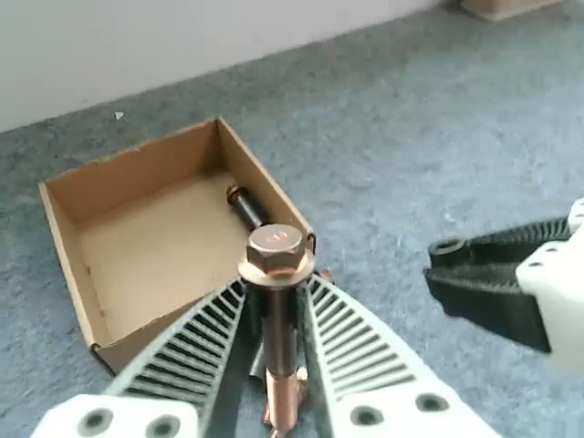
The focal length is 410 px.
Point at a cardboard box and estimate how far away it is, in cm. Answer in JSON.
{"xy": [149, 236], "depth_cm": 33.7}
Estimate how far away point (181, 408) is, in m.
0.074
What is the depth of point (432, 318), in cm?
29.2
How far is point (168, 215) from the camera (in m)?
0.351
